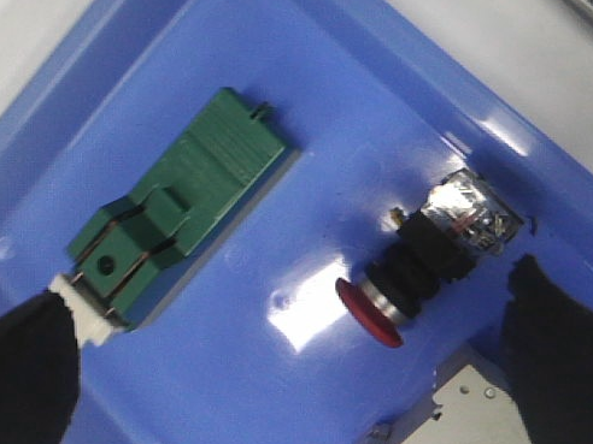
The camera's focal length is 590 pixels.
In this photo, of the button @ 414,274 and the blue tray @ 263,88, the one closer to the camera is the button.
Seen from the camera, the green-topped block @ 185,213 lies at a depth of 26.1 cm.
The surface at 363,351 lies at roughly 27.5 cm from the camera.
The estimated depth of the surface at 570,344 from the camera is 8.4 cm.
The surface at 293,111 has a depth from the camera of 27.8 cm.
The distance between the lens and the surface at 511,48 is 25.7 cm.
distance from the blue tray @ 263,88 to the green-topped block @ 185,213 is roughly 7.2 cm
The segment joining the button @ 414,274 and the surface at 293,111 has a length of 9.7 cm.
